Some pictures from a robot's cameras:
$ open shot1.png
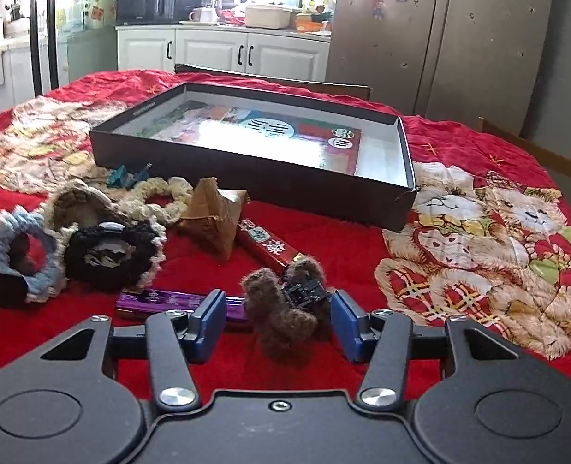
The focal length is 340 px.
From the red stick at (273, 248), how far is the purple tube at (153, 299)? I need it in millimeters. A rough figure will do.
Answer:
89mm.
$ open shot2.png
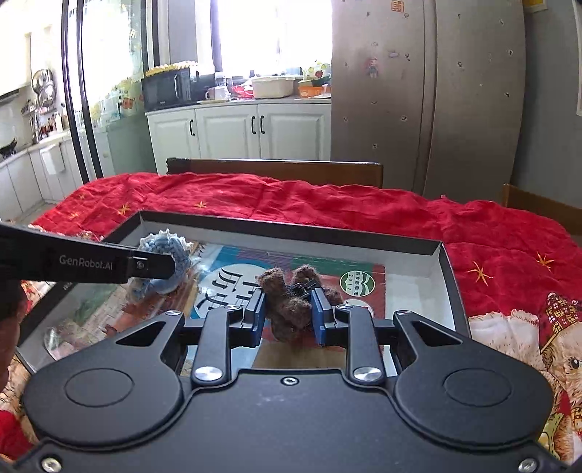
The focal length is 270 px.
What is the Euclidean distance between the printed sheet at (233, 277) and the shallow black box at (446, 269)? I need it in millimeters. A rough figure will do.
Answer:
178mm.
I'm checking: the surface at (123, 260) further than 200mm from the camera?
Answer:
Nope.
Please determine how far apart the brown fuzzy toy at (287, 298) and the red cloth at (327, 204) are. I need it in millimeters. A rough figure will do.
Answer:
218mm.
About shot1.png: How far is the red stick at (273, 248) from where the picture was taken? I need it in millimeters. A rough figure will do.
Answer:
237mm.
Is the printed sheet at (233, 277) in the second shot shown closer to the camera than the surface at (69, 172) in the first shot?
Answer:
Yep.
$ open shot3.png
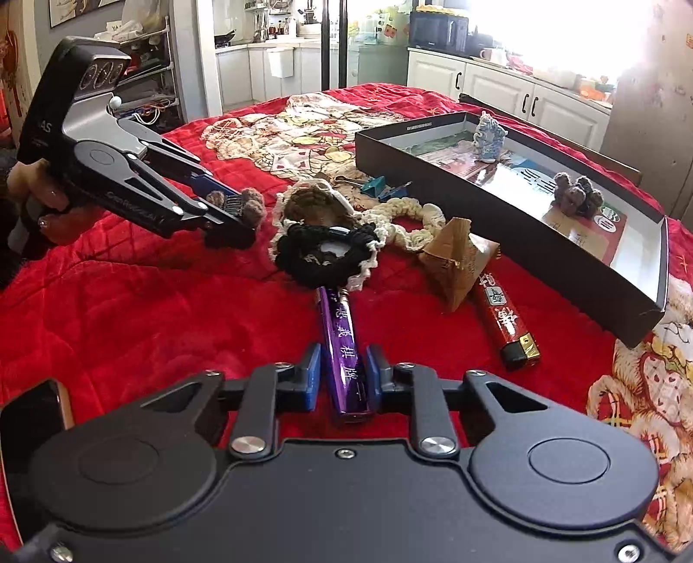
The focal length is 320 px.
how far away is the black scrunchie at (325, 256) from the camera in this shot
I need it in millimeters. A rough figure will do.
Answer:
187mm.
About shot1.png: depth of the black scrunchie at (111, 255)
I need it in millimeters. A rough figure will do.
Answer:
208mm.
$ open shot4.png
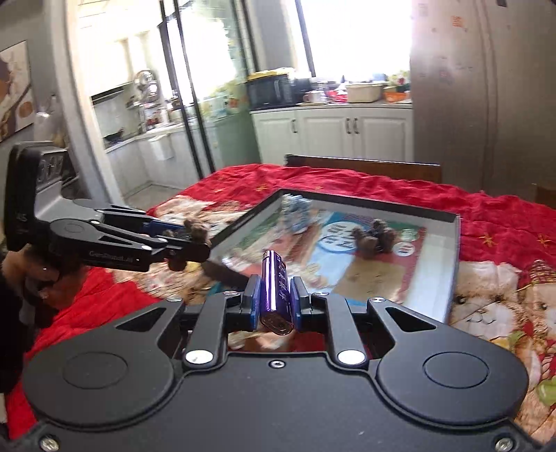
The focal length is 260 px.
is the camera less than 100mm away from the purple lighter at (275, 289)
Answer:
Nope.
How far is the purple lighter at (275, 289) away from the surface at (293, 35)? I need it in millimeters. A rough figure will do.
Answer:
2408mm.
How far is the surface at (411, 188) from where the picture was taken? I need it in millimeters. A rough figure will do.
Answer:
452mm.
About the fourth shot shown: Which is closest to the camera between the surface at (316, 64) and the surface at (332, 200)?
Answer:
The surface at (332, 200).
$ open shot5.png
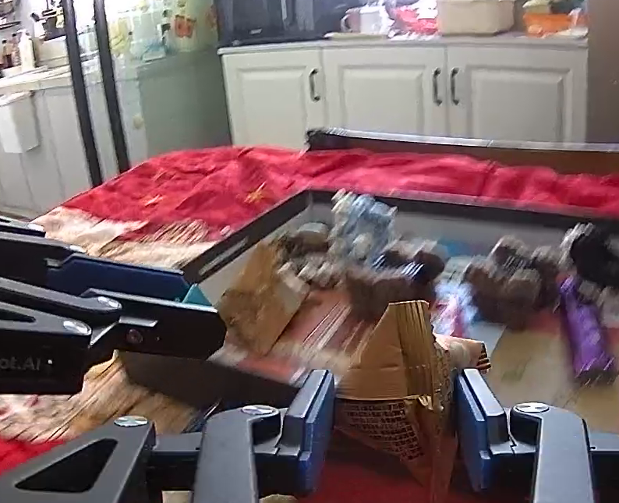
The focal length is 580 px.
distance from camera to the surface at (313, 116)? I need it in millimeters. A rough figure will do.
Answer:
2014mm.
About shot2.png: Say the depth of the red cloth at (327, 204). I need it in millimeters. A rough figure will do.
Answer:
340mm.
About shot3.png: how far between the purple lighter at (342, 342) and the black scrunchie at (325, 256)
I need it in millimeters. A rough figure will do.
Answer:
61mm.
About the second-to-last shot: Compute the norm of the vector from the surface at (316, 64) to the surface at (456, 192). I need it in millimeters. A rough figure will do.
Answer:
2065mm.
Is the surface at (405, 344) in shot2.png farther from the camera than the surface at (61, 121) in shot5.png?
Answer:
Nope.
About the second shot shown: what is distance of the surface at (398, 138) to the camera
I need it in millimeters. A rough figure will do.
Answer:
1048mm.
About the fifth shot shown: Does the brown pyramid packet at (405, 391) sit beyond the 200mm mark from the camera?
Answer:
Nope.
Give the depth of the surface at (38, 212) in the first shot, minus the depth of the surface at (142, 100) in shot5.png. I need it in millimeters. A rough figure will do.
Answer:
-1905mm.
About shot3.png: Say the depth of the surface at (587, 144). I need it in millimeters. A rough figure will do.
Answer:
1172mm.
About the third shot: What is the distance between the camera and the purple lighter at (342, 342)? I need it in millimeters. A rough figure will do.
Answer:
143mm.
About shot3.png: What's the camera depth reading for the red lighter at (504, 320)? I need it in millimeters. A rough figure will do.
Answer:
175mm.
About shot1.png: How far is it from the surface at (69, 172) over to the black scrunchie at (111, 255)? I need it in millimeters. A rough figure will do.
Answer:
168mm.
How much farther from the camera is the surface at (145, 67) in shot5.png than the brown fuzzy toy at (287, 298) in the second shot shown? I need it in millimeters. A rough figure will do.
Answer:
1898mm.
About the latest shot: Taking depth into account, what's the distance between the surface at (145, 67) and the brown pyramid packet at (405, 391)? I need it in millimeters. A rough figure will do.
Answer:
2134mm.
